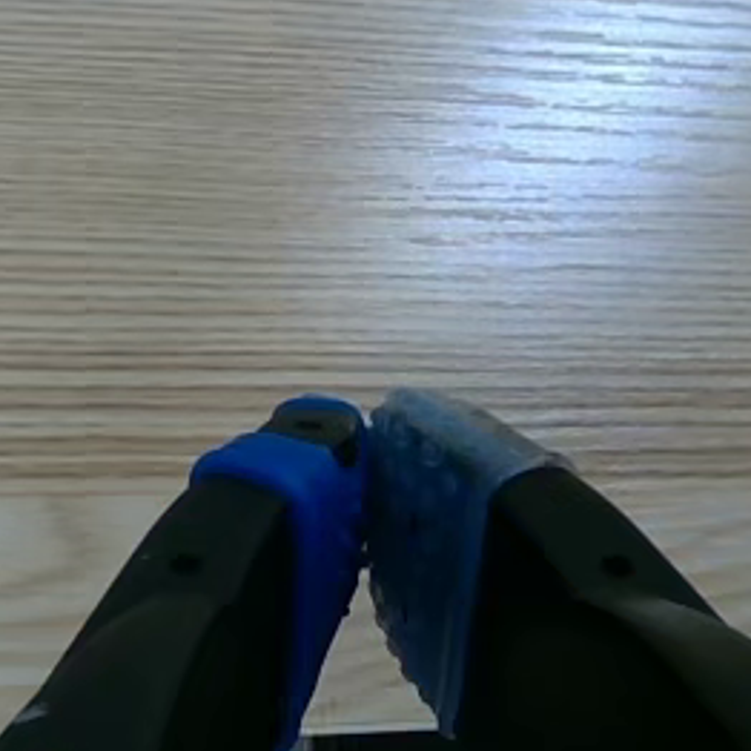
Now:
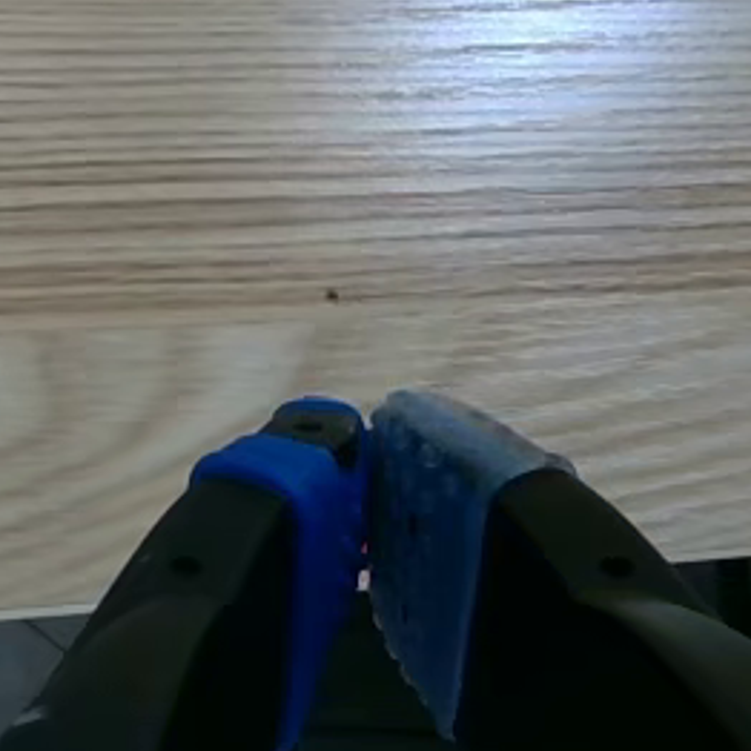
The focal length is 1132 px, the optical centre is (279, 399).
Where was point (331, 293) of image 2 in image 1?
hidden
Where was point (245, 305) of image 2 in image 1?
hidden
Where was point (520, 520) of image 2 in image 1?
on the gripper
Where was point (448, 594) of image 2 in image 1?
on the gripper
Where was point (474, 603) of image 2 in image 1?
on the gripper
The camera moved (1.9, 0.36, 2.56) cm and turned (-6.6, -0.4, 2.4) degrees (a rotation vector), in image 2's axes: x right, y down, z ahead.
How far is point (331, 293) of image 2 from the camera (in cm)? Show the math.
Same point in image 1: hidden, so can't triangulate
Depth by eye ~ 14.5 cm
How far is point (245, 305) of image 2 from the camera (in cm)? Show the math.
Same point in image 1: hidden, so can't triangulate
Depth by eye ~ 14.3 cm
